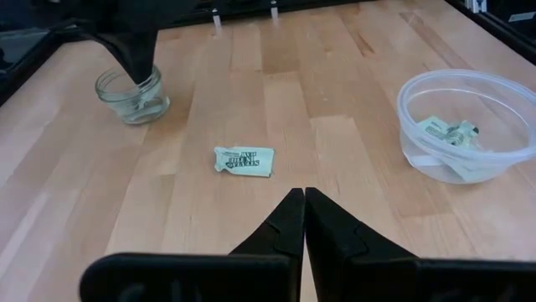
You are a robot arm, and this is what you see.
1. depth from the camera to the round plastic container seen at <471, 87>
0.242 m
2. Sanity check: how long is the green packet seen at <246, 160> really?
0.054 m
